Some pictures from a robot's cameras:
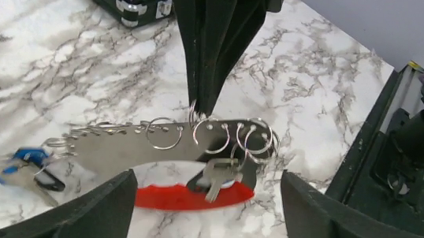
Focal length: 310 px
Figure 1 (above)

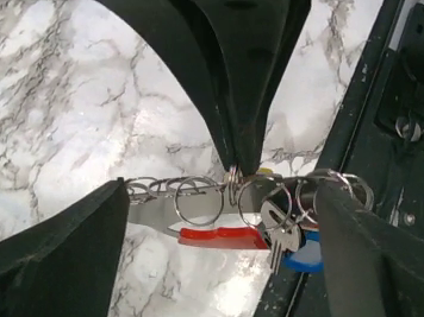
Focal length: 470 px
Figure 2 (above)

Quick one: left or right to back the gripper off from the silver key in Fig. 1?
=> right
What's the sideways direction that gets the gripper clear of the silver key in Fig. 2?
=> left
